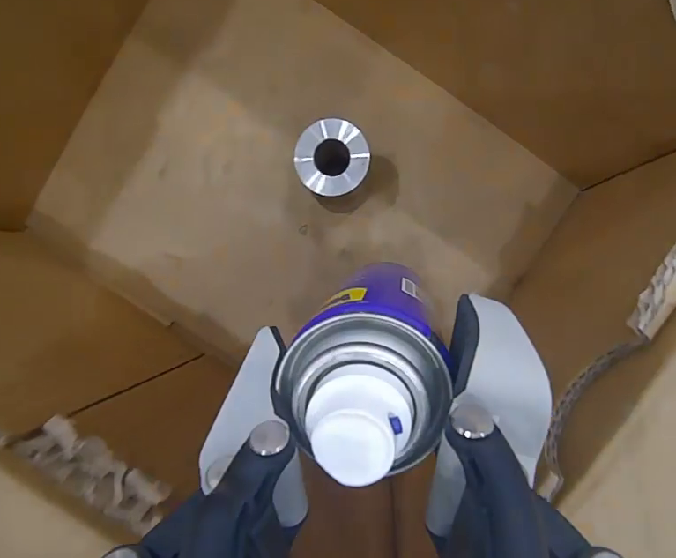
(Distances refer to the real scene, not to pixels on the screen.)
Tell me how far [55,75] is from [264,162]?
0.397 ft

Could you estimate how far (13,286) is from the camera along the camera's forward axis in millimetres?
224

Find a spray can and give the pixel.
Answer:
(376, 299)

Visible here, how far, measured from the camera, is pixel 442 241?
0.873 ft

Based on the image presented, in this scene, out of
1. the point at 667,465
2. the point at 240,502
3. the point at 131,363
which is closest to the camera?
the point at 240,502

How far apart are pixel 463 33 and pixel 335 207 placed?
119 millimetres

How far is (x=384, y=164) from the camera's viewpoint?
26.8cm

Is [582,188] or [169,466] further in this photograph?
[582,188]

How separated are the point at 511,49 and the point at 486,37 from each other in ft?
0.046

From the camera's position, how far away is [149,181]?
28.3 cm

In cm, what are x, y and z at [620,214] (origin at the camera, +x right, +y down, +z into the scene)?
(13.0, -2.9, 18.7)

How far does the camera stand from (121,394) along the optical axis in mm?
190

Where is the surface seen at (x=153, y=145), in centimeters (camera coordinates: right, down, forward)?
(-11.6, -8.1, 28.2)

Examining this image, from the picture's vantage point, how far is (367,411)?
8.1 cm

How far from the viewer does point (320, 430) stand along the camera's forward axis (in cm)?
8.1

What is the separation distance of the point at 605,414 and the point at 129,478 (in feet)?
0.517

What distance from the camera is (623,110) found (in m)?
0.171

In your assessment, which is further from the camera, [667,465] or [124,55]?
[124,55]
